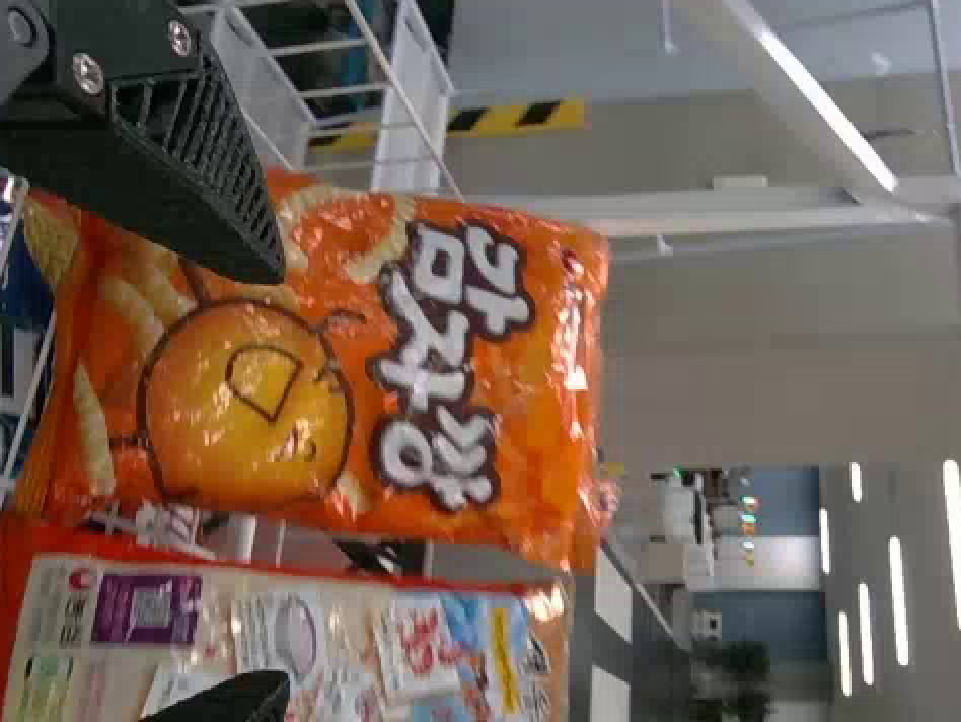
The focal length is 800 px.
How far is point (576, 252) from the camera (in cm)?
36.0
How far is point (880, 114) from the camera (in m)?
1.754
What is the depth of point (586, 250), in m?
0.367
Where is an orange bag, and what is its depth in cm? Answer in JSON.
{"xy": [331, 368], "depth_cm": 30.0}
